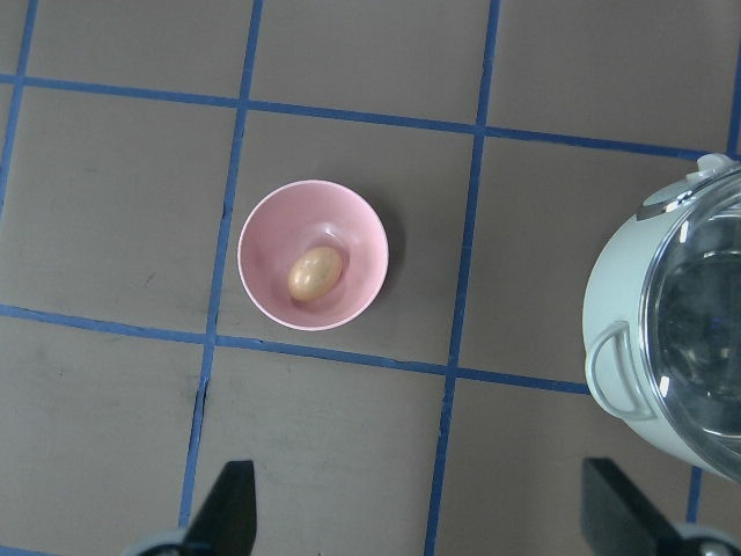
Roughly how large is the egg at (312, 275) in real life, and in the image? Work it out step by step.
Actual size ≈ 6.0 cm
Endpoints: (292, 296), (337, 251)
Size in pixels = √((337 − 292)² + (296 − 251)²) = 64 px
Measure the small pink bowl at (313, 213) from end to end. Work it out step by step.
Actual size ≈ 13.5 cm
Endpoints: (259, 308), (366, 202)
Size in pixels = √((366 − 259)² + (308 − 202)²) = 151 px
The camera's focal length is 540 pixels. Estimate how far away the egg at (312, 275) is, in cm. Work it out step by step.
Distance = focal length × actual size ÷ size in pixels = 540 × 6.0 ÷ 64 = 50.6 cm
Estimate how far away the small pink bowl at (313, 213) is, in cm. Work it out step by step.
Distance = focal length × actual size ÷ size in pixels = 540 × 13.5 ÷ 151 = 48.3 cm
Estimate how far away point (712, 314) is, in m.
0.475
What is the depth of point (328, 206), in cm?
50.5
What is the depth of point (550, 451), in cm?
51.2
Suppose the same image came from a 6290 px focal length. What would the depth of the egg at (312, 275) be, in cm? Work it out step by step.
Distance = focal length × actual size ÷ size in pixels = 6290 × 6.0 ÷ 64 = 589.7 cm
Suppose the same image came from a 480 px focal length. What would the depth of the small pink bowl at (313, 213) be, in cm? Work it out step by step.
Distance = focal length × actual size ÷ size in pixels = 480 × 13.5 ÷ 151 = 42.9 cm
